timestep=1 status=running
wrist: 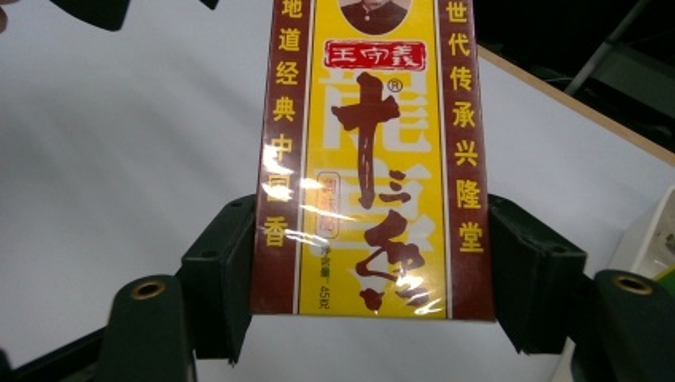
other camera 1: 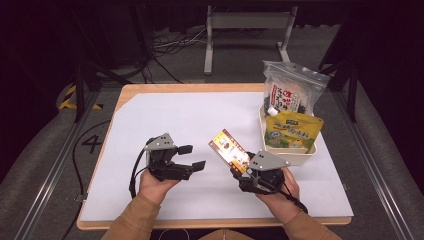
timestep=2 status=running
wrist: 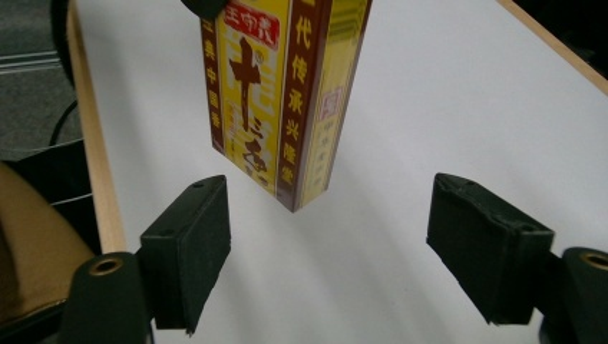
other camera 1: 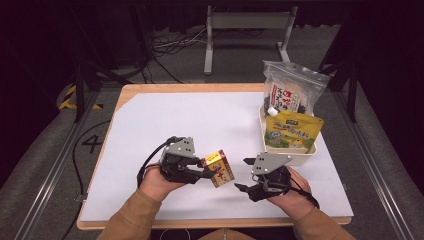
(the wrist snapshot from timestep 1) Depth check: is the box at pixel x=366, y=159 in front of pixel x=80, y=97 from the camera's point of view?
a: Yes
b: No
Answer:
a
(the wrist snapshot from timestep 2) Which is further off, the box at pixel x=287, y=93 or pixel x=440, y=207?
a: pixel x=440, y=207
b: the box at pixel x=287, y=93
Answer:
b
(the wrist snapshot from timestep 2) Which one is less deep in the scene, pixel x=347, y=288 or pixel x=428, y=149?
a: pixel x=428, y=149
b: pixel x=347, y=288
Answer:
b
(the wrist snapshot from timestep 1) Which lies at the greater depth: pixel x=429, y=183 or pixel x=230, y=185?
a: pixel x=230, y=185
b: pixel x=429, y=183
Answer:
a
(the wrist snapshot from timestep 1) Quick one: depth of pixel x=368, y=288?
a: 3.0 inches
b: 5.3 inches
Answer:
a
